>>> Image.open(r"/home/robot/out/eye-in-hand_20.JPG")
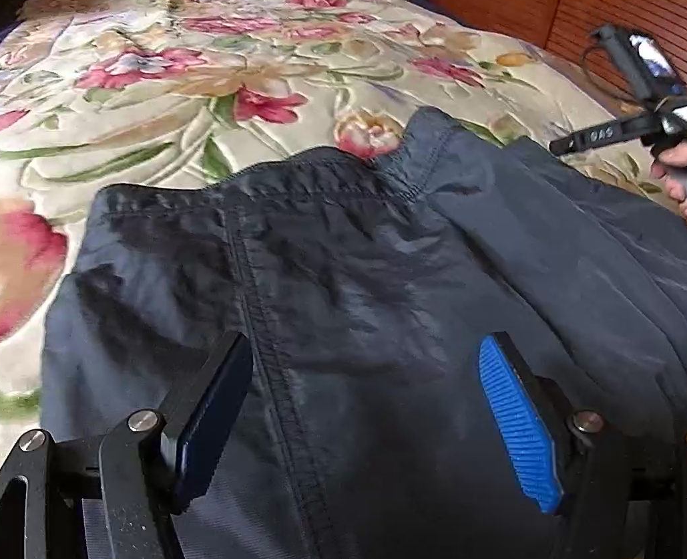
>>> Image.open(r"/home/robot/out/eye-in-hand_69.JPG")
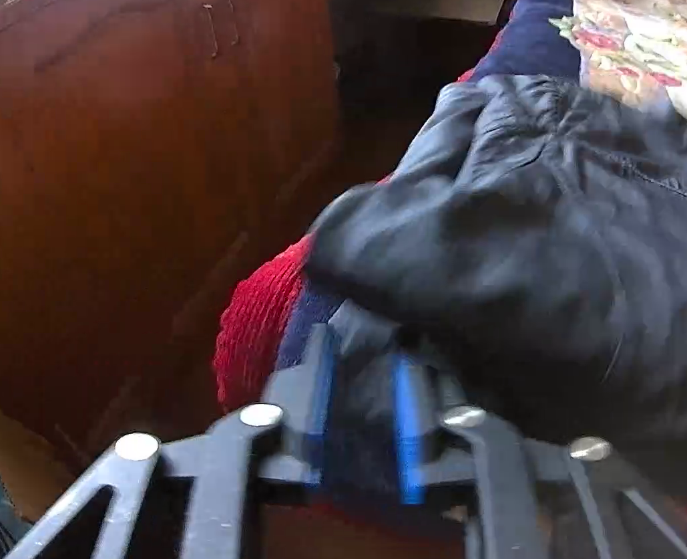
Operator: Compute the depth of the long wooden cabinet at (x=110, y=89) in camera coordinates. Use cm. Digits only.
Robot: 49.0
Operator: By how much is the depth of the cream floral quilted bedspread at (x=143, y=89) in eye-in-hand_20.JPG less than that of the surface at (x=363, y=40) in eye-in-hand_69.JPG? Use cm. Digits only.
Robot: 72.2
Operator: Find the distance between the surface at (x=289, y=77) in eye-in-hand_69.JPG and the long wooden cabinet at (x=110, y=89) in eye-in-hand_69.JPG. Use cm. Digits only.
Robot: 46.2
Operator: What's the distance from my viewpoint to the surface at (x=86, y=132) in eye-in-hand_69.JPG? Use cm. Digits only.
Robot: 48.4
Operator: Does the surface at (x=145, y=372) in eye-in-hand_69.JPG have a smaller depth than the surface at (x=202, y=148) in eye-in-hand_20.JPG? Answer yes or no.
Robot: No
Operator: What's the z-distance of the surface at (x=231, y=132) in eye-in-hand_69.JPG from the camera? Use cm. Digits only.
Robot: 75.4
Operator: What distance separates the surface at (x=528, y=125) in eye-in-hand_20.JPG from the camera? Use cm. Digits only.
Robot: 51.2
